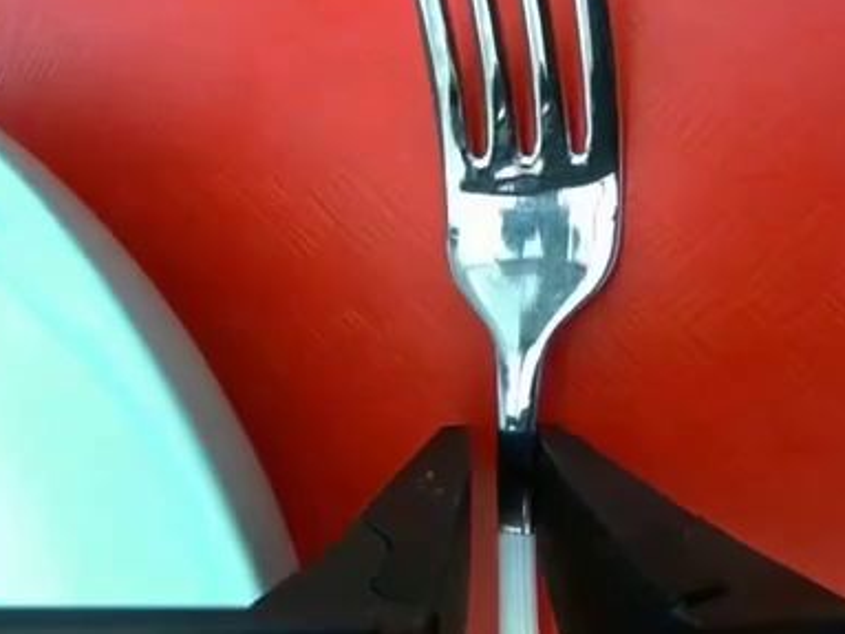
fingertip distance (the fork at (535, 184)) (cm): 4.3
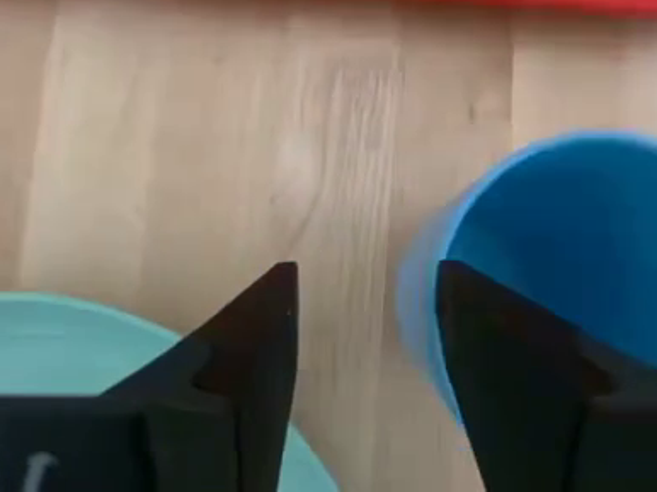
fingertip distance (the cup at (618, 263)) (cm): 9.1
